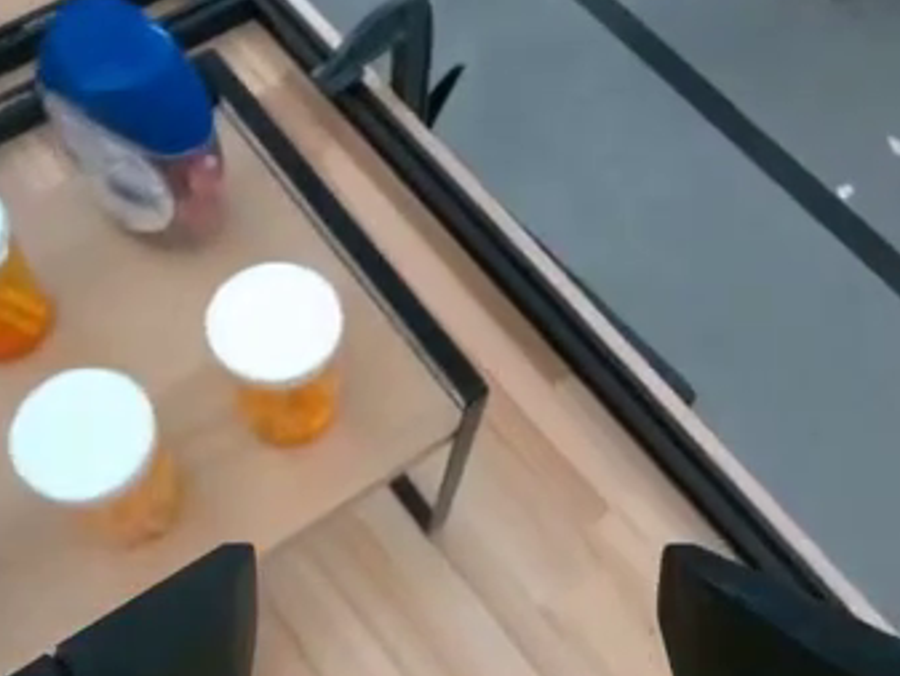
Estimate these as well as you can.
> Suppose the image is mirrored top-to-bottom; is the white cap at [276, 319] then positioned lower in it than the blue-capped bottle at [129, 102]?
no
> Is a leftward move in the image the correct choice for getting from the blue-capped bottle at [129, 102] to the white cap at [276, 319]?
no
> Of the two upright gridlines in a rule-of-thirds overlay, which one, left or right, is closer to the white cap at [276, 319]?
left
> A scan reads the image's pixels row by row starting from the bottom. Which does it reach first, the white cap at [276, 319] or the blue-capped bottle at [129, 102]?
the white cap
